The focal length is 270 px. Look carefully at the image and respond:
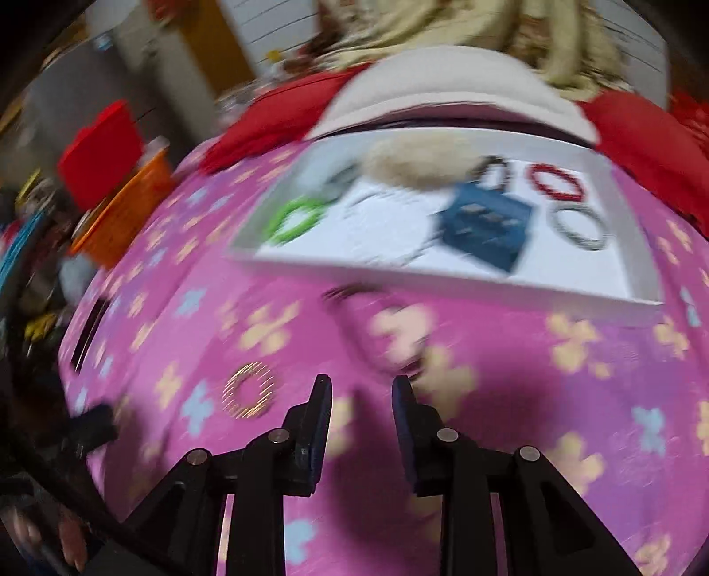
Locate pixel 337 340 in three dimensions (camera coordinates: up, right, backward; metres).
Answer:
(-0.017, -0.012, -0.174)

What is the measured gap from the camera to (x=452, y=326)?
0.156 meters

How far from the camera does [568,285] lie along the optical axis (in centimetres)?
14.3

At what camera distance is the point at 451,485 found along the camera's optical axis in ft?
0.192

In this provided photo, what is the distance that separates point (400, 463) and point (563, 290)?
131 millimetres

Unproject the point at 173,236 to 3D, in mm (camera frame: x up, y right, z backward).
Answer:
(127, -300, -360)

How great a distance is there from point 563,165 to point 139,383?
1.677ft

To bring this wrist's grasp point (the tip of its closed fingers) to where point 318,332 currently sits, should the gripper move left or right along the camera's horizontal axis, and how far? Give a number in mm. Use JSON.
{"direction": "left", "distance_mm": 26}

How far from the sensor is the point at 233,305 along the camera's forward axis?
22.1cm

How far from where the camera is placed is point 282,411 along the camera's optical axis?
158 millimetres

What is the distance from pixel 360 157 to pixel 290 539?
328 millimetres

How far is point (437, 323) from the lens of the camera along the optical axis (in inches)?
6.29

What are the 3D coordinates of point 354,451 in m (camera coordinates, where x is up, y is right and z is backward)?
(-0.074, -0.001, -0.134)

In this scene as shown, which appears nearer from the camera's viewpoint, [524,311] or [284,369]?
[524,311]

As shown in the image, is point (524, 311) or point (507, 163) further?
point (507, 163)

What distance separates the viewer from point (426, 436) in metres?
0.079

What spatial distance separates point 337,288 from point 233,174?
38.5 centimetres

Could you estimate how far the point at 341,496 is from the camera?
0.122m

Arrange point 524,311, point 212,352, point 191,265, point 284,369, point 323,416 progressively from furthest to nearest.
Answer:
point 191,265
point 212,352
point 284,369
point 524,311
point 323,416

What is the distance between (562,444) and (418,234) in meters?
0.175

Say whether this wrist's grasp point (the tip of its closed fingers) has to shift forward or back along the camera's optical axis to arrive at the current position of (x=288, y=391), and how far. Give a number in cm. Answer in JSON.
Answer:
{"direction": "forward", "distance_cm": 3.5}

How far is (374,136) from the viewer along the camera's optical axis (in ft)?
0.904

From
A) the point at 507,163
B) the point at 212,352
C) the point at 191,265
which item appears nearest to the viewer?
the point at 212,352

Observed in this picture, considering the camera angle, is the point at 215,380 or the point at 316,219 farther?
the point at 316,219

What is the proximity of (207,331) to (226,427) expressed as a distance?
0.304 feet

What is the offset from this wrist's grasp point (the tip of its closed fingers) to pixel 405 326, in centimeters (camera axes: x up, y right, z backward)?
(2.9, 2.8, -3.4)

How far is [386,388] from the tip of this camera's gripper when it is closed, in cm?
2.5
